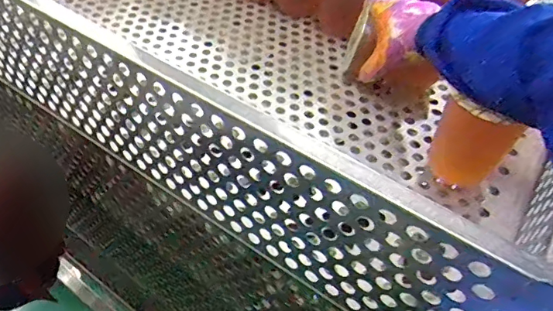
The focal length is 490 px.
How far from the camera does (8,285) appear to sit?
0.721 m

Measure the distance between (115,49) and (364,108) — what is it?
0.359m

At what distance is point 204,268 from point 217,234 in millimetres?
97

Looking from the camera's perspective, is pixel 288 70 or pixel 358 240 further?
pixel 288 70

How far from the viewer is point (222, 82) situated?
0.660 meters

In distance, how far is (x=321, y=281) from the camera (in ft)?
1.503

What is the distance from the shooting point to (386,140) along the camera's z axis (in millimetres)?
627

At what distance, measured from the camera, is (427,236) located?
346 millimetres

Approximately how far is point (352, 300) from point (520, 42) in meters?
0.254

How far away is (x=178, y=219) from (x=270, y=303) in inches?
5.40

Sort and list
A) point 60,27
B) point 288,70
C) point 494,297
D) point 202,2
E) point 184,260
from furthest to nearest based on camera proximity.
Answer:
point 202,2, point 288,70, point 184,260, point 60,27, point 494,297

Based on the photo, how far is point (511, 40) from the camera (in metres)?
0.439

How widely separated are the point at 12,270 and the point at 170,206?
372 millimetres

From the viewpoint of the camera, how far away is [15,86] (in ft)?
1.889

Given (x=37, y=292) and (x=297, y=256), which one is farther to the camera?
(x=37, y=292)

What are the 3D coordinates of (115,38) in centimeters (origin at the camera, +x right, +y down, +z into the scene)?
(-14.8, -10.8, 42.5)

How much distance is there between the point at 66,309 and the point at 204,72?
3.571 feet

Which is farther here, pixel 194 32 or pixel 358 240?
pixel 194 32

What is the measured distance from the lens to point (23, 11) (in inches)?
17.96

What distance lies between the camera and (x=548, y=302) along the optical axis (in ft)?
1.073

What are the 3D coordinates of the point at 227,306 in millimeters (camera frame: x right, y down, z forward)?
(-66, 193, 626)

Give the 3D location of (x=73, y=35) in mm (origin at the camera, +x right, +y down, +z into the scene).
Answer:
(-193, -114, 432)

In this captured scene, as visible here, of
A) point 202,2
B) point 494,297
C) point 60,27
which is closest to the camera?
point 494,297
